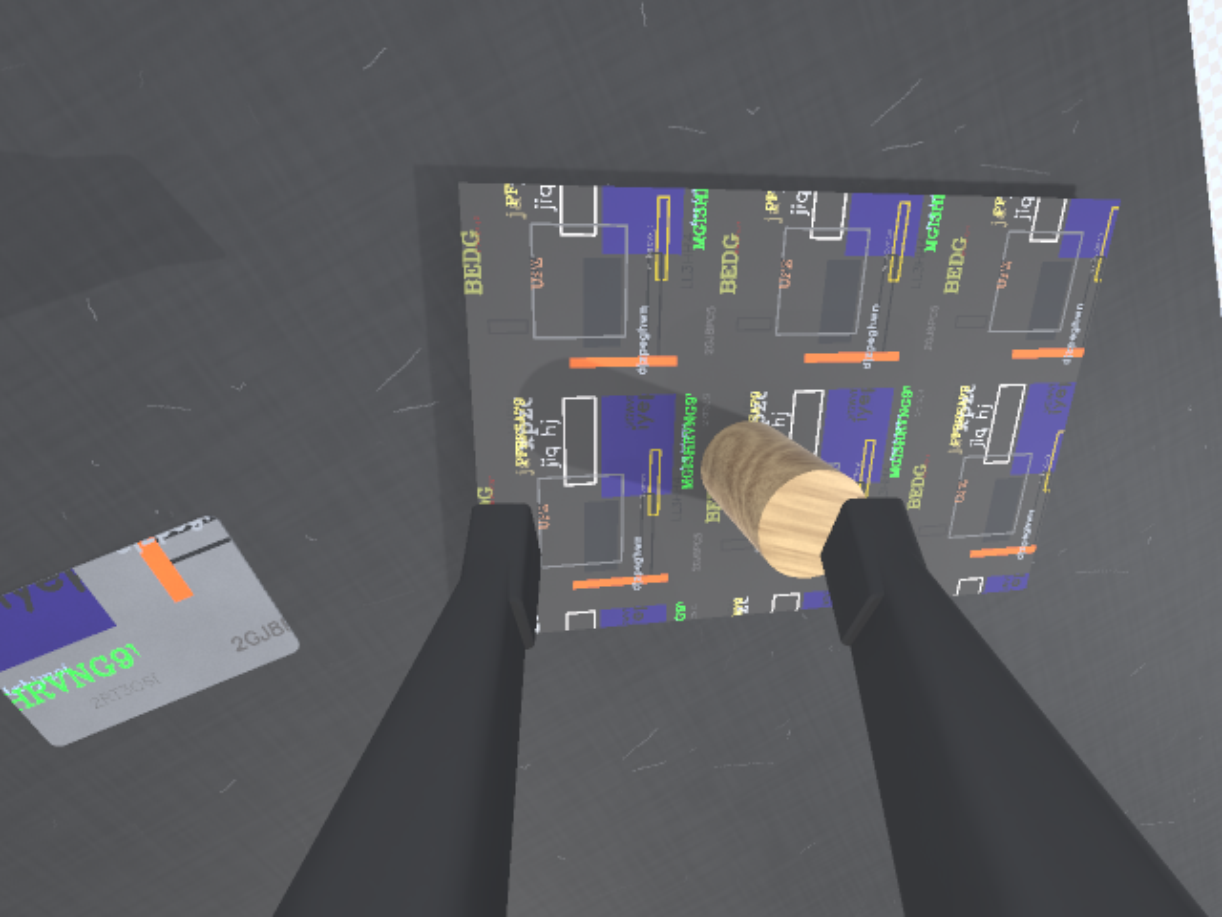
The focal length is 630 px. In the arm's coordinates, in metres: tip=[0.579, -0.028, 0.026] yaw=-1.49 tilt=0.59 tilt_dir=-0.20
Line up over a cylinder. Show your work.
Cylinder: at (776, 493)
Where the gripper would land: (601, 406)
Gap right in the picture ≈ 0.036 m
Gap up in the picture ≈ -0.013 m
Picture right, in the arm's axes = (cos(yaw), sin(yaw)) = (cos(-1.49), sin(-1.49)) = (0.081, -0.997)
Picture up, in the arm's axes = (-sin(yaw), cos(yaw)) = (0.997, 0.081)
Move = gap right * picture right + gap up * picture up = 0.036 * (0.081, -0.997) + (-0.013) * (0.997, 0.081) = (-0.010, -0.037) m
Goal = tip + move = (0.579, -0.028) + (-0.010, -0.037) = (0.569, -0.065) m
Distance to move = sqrt((-0.010)^2 + (-0.037)^2) = 0.038 m
Lined up before moving (within 0.02 m)? 0.038 >= 0.02, so no
